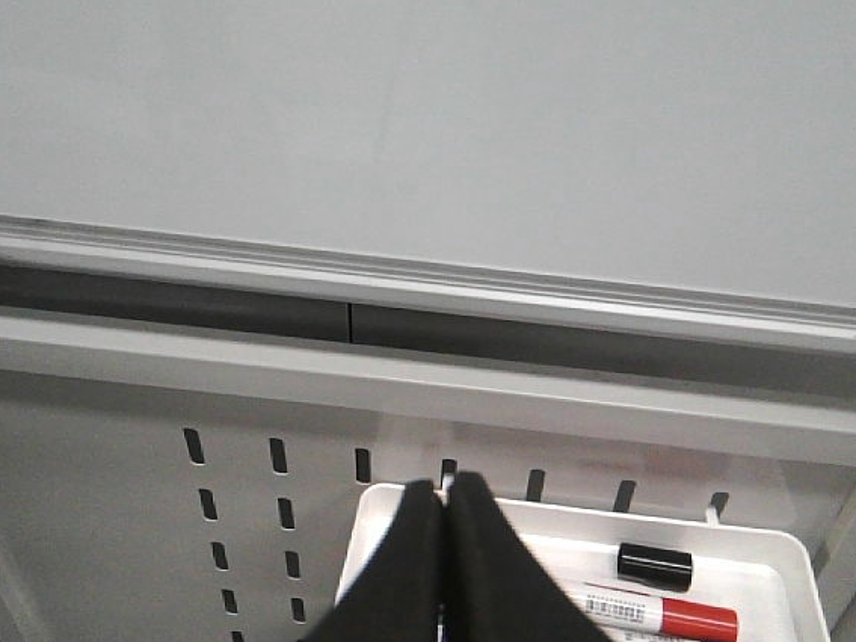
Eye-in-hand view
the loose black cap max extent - 3.4 cm
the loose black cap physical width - 1.7 cm
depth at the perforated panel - 38.1 cm
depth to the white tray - 34.2 cm
